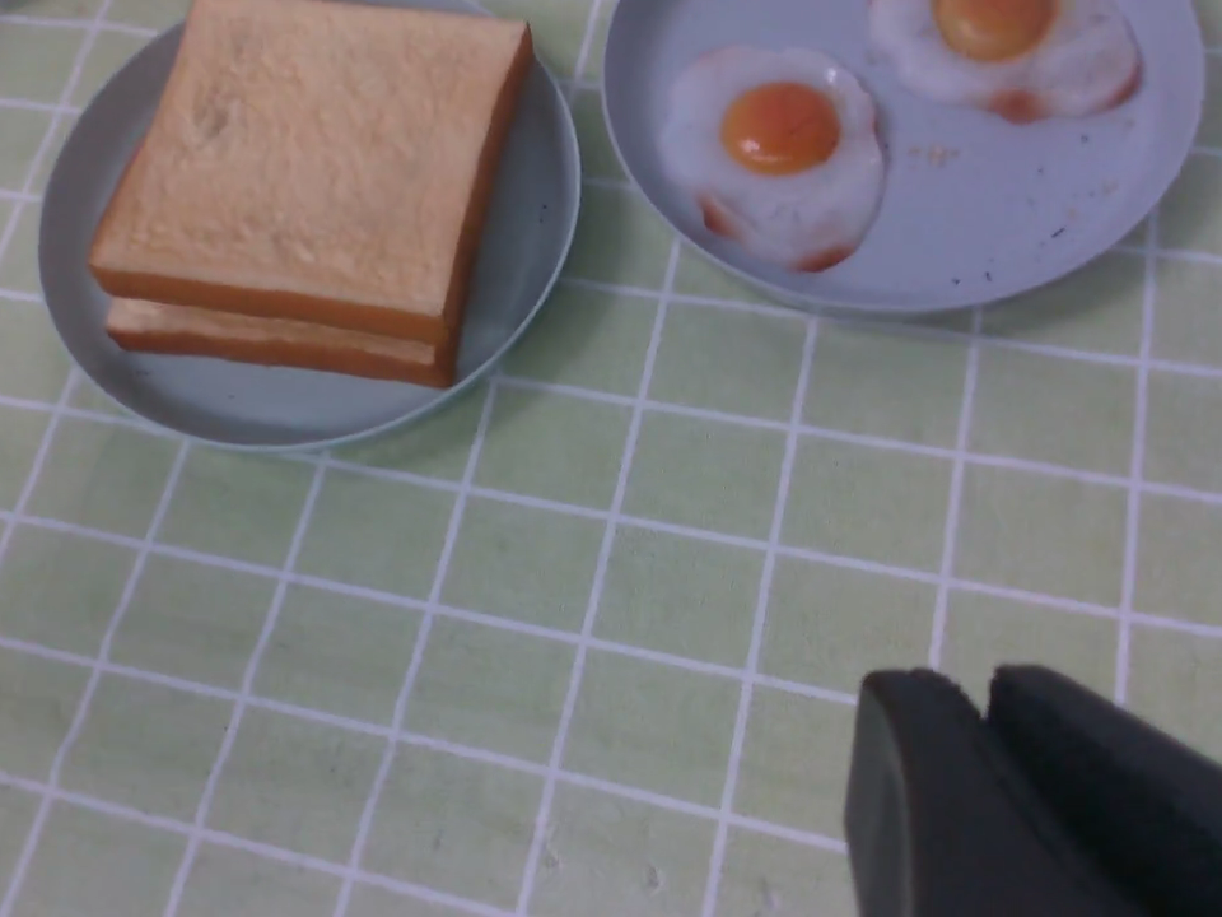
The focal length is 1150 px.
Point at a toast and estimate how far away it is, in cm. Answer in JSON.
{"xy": [297, 208], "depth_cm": 35.5}
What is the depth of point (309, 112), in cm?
37.0
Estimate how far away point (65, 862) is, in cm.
33.5
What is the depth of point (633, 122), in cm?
39.2
